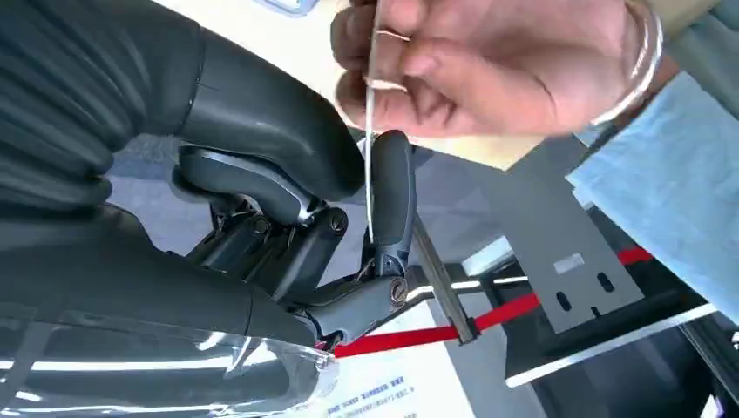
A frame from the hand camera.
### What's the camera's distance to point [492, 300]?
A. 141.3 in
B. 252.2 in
A

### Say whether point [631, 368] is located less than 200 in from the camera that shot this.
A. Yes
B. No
A

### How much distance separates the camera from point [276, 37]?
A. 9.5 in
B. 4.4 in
A

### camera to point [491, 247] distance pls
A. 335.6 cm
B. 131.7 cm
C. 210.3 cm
A

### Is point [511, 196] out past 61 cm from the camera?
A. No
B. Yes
B

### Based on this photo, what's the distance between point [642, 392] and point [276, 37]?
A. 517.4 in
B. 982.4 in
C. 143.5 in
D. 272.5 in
C

